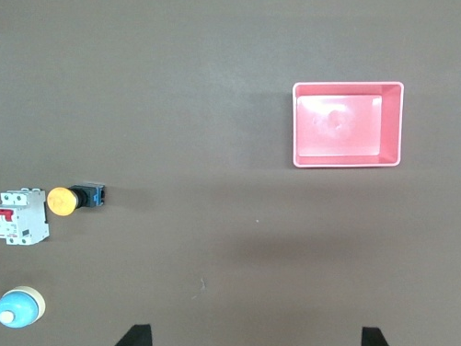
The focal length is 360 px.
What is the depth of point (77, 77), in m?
0.513
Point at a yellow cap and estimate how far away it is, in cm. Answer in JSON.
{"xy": [62, 200], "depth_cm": 46.9}
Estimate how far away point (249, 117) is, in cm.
52.9
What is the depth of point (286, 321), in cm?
59.6
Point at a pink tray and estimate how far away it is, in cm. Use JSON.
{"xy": [348, 122], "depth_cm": 53.1}
